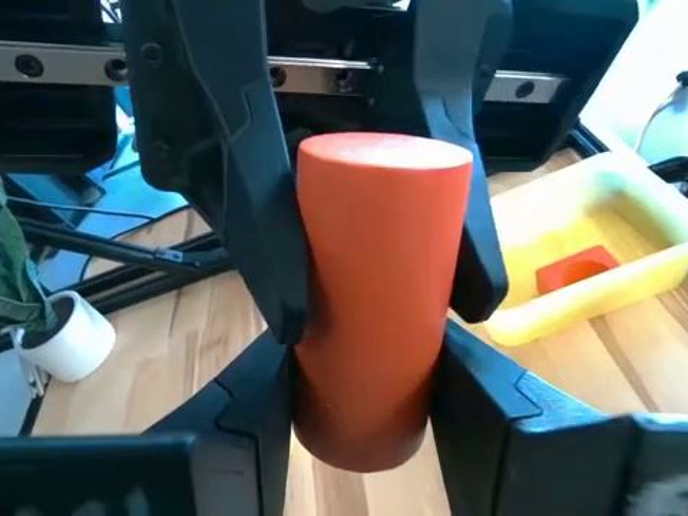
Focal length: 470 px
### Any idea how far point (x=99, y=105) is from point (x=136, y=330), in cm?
54.9

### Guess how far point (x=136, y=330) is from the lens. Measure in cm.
60.7

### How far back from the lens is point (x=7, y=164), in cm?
11.5

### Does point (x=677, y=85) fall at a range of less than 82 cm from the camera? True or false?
false

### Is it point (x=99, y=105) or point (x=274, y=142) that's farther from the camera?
point (x=99, y=105)

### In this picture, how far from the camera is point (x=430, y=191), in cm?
7.2

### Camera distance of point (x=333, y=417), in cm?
8.7

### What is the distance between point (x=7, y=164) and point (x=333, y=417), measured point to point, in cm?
10.6

